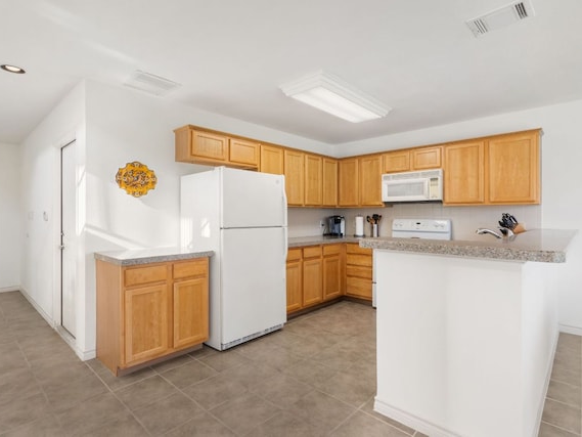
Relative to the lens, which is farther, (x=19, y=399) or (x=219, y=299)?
(x=219, y=299)

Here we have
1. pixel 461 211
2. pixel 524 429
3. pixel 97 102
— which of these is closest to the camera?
pixel 524 429

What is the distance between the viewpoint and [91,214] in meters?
2.88

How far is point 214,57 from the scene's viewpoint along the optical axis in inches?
101

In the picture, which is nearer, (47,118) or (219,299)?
(219,299)

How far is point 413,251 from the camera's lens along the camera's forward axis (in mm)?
1879

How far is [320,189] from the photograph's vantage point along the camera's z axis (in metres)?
5.04

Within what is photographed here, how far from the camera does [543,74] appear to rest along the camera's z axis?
2958 millimetres

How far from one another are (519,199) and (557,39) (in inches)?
74.2

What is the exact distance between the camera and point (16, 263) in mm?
5564

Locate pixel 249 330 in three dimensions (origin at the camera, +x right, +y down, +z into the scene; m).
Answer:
(-0.43, 1.13, 3.28)

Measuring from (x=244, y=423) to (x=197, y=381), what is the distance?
26.3 inches

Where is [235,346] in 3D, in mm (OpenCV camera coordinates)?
(-547, 1261, 3178)

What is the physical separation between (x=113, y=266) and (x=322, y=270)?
2.72 m

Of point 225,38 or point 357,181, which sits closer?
point 225,38

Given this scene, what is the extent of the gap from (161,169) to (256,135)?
60.2 inches

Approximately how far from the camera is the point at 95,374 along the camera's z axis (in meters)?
2.59

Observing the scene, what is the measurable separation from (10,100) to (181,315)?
3024 millimetres

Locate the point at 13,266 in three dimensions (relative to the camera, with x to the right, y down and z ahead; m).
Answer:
(-4.86, 0.84, 5.53)

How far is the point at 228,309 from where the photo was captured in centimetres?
310

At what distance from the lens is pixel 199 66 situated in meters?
2.70

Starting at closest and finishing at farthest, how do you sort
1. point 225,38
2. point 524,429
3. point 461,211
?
point 524,429, point 225,38, point 461,211

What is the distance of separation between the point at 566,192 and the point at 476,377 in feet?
10.0
